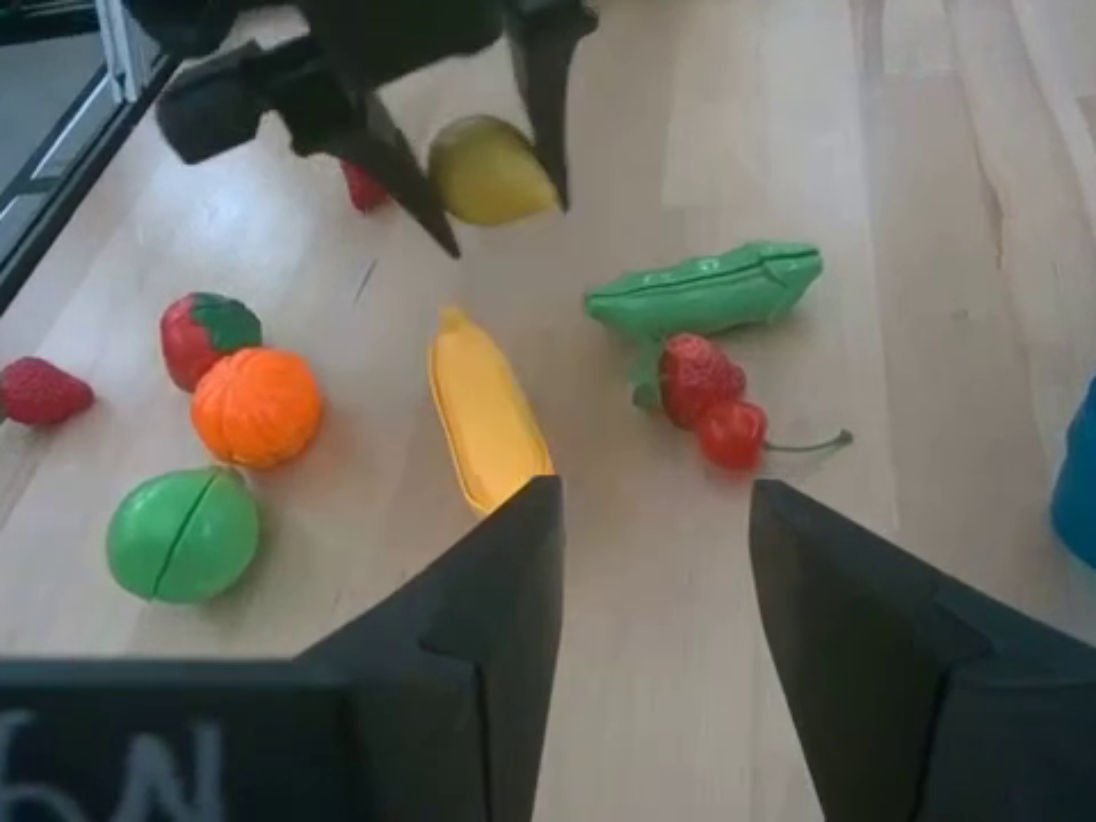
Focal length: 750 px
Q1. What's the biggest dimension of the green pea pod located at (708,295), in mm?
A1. It's about 91 millimetres long.

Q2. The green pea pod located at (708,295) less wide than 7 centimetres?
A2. Yes

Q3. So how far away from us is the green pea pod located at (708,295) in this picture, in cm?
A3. Around 29.0 centimetres.

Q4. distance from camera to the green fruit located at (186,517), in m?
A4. Roughly 0.261 metres.

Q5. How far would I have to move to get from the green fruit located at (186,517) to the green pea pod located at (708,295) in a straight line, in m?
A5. It comes to 0.208 metres.

